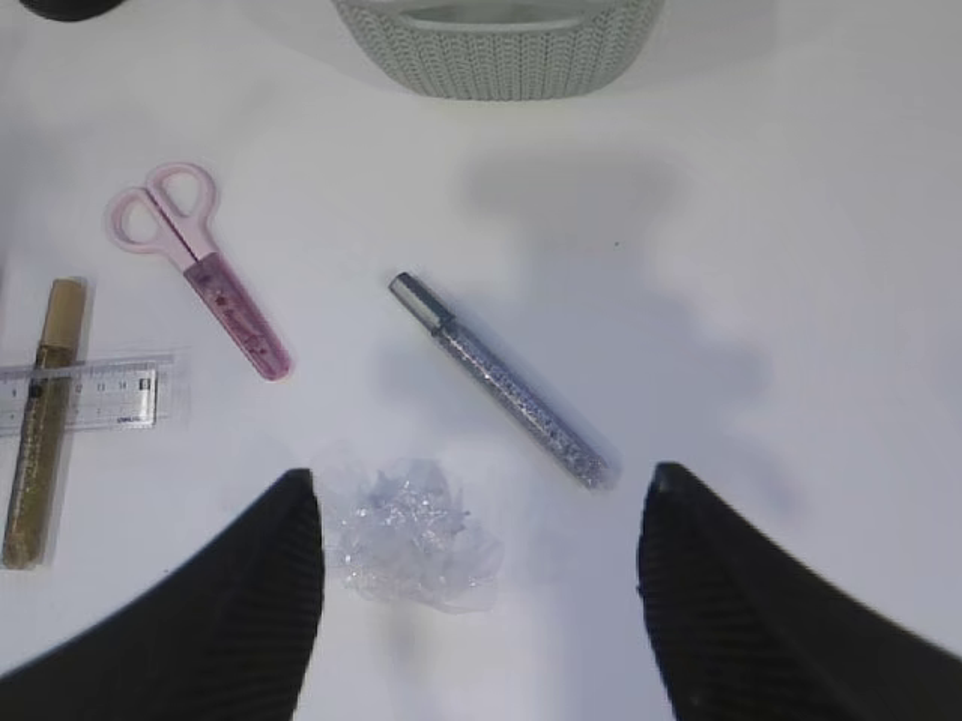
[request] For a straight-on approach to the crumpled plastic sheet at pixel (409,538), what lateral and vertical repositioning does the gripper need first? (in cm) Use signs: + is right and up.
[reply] -2.7, -14.0
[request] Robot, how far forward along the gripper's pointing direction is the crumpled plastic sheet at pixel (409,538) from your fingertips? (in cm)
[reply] 15.6
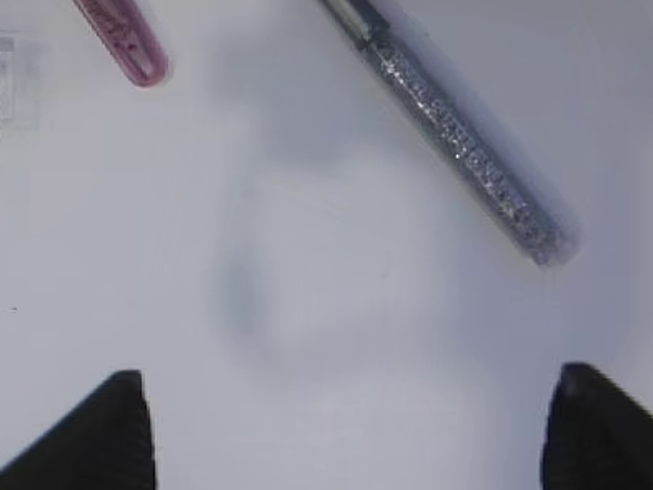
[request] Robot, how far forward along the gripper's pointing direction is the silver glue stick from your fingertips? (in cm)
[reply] 16.2
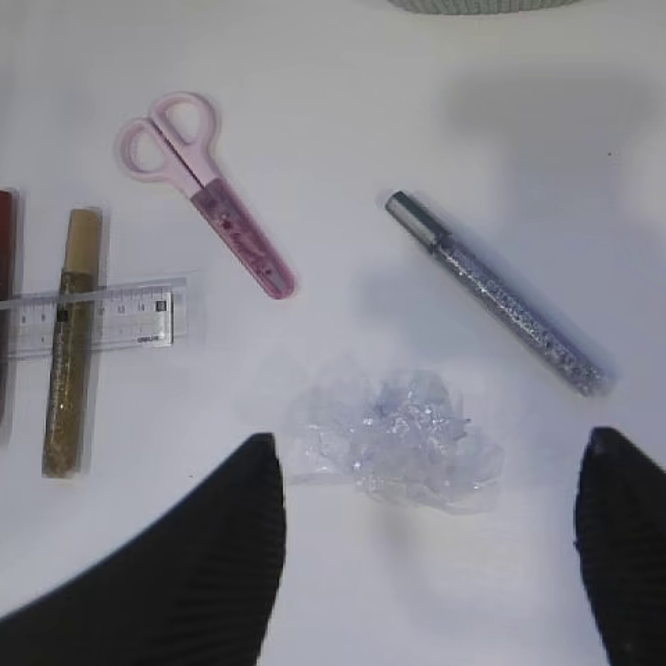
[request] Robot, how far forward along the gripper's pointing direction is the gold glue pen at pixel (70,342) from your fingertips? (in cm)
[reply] 19.8
